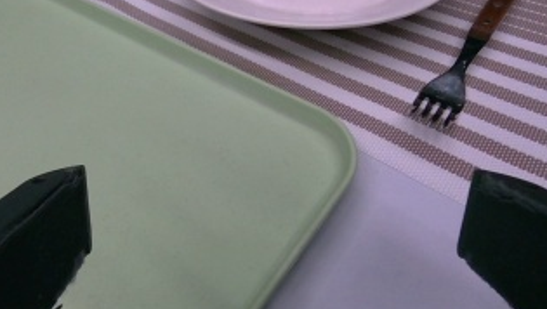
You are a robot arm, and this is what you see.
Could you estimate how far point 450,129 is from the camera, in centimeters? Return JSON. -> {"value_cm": 21.4}
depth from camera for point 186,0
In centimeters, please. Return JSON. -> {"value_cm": 29.3}
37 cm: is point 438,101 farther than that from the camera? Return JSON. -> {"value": false}
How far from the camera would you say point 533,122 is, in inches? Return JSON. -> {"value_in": 8.6}
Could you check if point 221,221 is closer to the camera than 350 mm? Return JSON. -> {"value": true}
